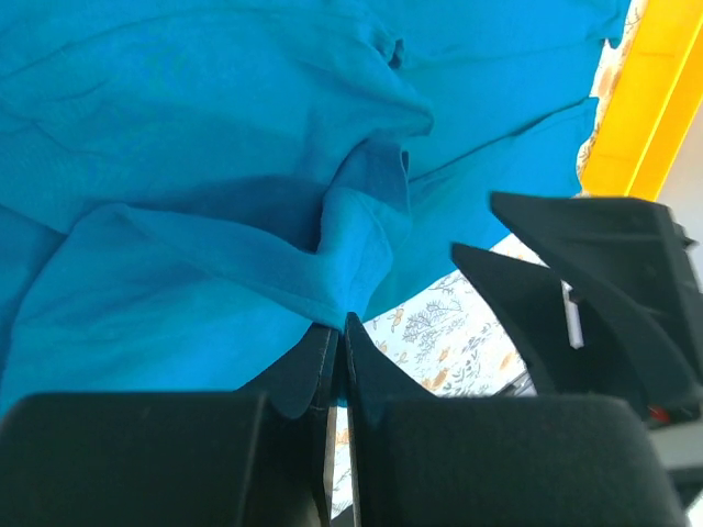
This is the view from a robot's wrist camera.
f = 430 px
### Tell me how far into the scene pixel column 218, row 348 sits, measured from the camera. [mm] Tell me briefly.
Pixel column 218, row 348 appears at a camera distance of 224 millimeters.

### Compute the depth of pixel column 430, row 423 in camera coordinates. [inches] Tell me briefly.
From where the picture was taken, pixel column 430, row 423 is about 1.2 inches away.

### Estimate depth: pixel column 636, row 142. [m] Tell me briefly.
From the viewpoint of this photo, pixel column 636, row 142 is 0.527 meters away.

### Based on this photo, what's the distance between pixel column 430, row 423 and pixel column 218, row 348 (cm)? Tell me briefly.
Pixel column 430, row 423 and pixel column 218, row 348 sit about 20.8 centimeters from each other.

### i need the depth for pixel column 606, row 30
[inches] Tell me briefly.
Pixel column 606, row 30 is at a depth of 16.5 inches.

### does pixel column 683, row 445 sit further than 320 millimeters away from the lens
No

